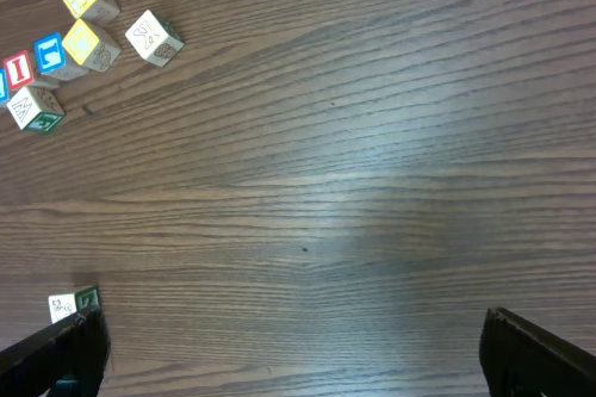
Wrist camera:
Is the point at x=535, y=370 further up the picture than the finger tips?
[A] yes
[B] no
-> [B]
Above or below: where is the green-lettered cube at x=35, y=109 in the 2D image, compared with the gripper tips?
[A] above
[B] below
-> [A]
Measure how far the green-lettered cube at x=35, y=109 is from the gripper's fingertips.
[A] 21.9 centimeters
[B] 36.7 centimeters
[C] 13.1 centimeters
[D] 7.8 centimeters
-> [B]
